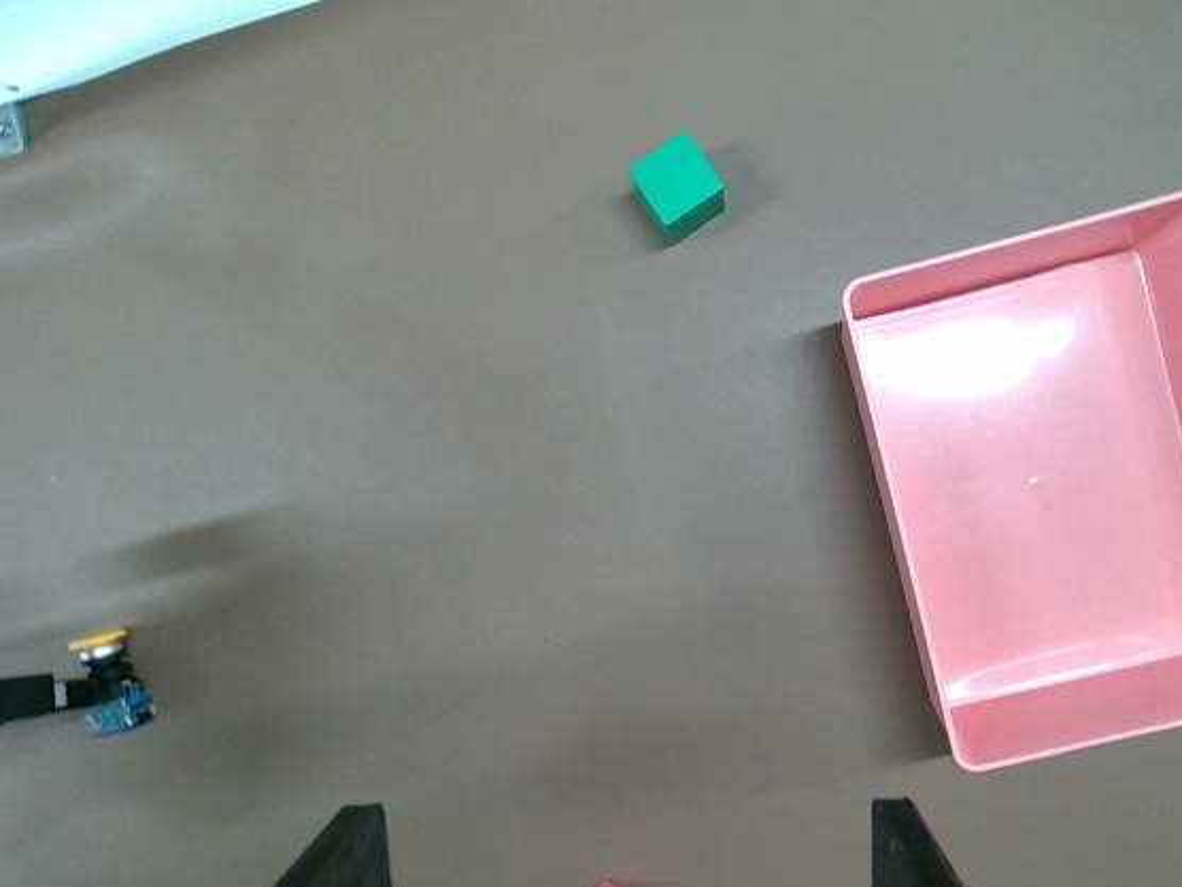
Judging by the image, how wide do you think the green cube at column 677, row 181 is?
0.051 metres
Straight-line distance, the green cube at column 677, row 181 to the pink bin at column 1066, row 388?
0.319 metres
